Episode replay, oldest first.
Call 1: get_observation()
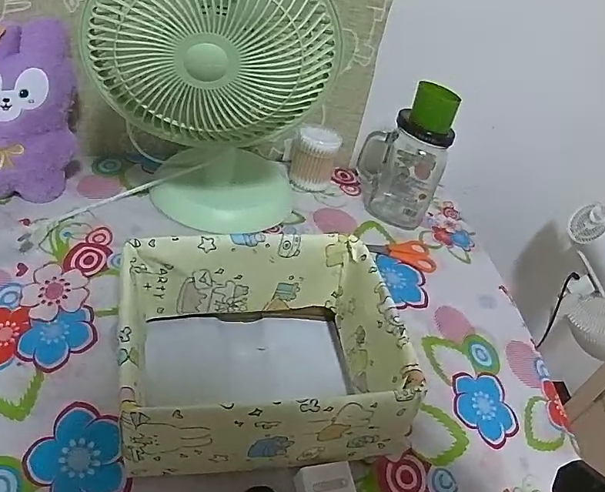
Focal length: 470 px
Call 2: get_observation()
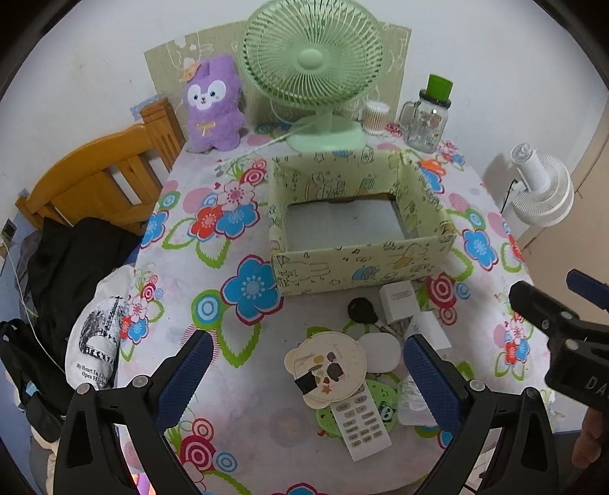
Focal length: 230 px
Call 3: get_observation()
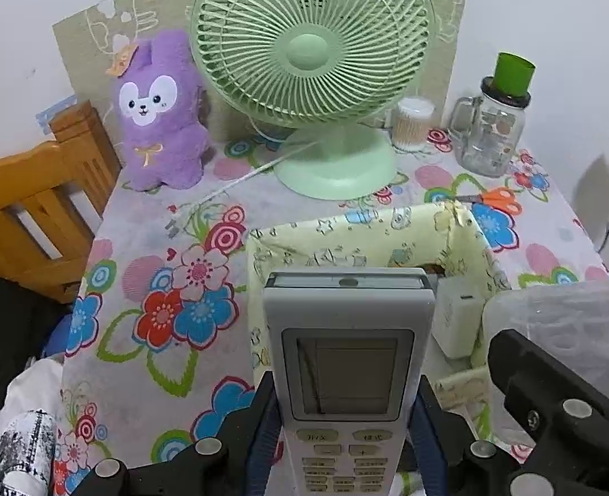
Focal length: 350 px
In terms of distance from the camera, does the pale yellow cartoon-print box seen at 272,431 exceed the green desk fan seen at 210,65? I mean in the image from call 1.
no

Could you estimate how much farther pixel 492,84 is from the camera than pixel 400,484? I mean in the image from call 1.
32.2 centimeters

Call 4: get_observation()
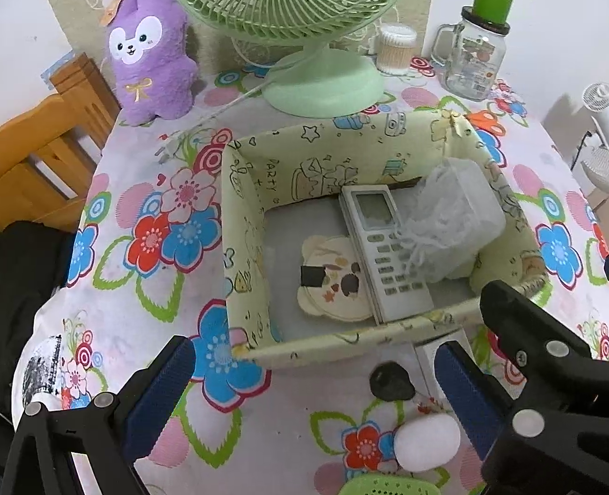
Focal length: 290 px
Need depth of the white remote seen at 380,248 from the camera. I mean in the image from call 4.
22.0 centimeters

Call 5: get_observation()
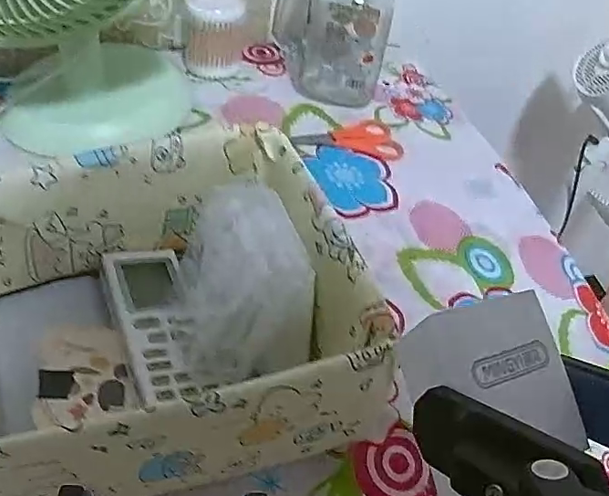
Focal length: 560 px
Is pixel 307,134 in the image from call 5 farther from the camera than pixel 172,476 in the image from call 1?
yes

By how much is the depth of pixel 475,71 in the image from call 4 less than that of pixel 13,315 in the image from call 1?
7.2 centimeters

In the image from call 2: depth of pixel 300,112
49.2 centimeters

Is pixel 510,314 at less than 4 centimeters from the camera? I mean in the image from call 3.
no

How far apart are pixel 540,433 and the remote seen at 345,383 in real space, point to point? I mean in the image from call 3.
5.5 centimeters

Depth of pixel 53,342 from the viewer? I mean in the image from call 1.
36.4 centimeters

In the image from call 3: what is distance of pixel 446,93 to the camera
50.8 centimeters

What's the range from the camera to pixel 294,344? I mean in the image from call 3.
8.8 centimeters

